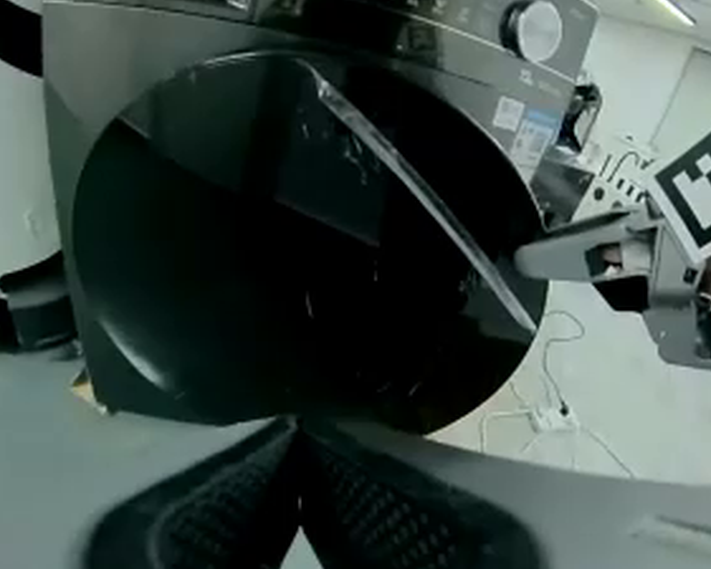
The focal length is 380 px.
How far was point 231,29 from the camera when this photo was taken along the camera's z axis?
0.279 meters

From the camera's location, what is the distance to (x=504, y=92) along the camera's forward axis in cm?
38.2

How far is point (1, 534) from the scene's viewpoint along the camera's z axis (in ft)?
1.398

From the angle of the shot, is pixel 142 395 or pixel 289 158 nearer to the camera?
pixel 289 158

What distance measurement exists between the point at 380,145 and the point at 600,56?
19.584 feet

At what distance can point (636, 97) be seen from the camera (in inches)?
164.21

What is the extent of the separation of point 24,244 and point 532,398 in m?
1.704

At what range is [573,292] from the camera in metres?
2.380

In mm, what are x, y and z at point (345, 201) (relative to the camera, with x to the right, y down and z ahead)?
(-9, -79, 357)

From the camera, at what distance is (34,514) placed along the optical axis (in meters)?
0.477

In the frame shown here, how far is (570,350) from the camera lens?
1.852 metres

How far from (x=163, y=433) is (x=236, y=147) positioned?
620 mm

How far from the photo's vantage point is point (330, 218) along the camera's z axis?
1.204 ft

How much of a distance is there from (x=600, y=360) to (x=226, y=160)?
2.146m

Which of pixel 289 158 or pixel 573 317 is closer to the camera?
pixel 289 158

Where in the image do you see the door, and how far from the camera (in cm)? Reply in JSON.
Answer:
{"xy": [272, 249], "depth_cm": 38.5}

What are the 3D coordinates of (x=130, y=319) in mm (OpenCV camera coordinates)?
(-278, 50, 428)

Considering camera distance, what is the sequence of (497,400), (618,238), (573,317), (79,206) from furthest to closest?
(573,317) > (497,400) > (79,206) > (618,238)
